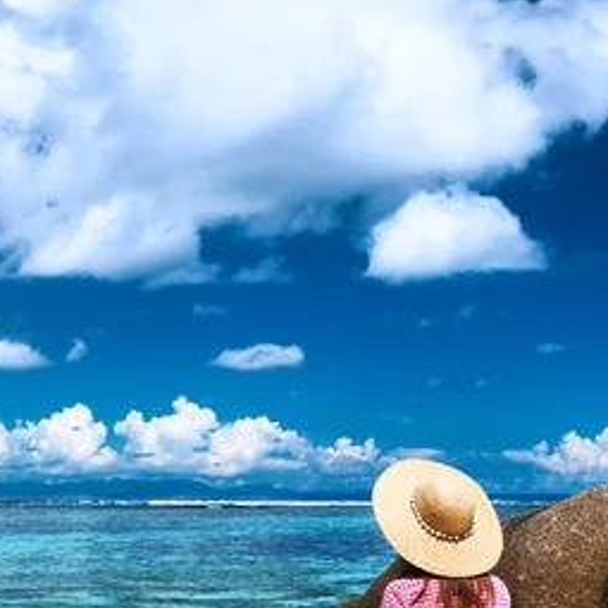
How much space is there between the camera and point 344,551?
145ft

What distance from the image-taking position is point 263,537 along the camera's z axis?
54.8 metres

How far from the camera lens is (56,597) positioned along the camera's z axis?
26703 mm

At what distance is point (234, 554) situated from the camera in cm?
4229

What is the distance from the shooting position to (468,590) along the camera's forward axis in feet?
14.9

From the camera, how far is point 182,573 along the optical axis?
110 ft

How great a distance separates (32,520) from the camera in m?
71.7

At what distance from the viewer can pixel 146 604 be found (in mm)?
25280
